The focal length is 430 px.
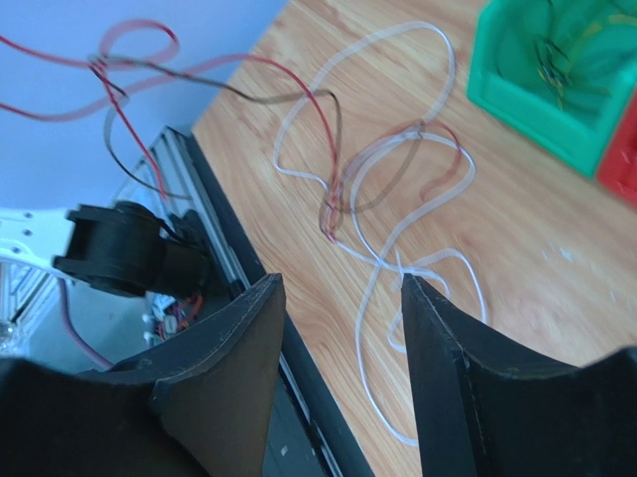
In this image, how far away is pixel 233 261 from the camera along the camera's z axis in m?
0.507

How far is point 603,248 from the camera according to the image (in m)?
0.265

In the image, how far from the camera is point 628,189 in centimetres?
23.8

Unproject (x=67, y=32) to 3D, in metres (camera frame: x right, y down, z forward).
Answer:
(-0.331, -0.273, 0.578)

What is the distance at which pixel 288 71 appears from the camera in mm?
550

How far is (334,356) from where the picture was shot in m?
0.375

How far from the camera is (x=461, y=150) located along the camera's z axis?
1.162 ft

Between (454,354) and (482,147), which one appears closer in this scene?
(454,354)

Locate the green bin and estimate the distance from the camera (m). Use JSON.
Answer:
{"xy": [521, 109], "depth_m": 0.288}

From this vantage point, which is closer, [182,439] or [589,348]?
[182,439]

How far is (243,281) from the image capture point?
19.18 inches

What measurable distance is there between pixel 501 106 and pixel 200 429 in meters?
0.309

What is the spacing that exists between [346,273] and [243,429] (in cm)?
30.2

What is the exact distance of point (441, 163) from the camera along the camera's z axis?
0.364 meters

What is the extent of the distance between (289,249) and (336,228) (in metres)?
0.062

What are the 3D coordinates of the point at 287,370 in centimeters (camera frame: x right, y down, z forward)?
(-2.9, 12.5, 40.8)

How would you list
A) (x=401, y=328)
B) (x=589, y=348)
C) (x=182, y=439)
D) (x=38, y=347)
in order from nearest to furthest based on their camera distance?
(x=182, y=439)
(x=589, y=348)
(x=401, y=328)
(x=38, y=347)

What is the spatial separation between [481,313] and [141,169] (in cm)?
61.4
